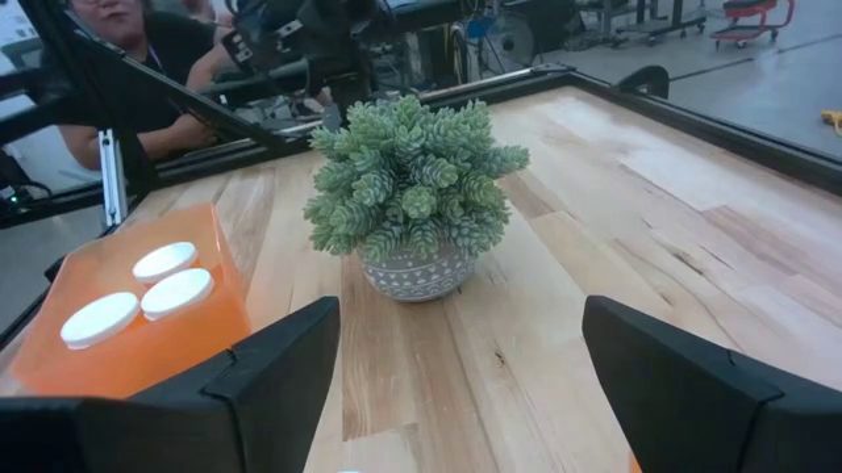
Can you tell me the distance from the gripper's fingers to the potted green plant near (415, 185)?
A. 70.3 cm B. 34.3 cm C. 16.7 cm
C
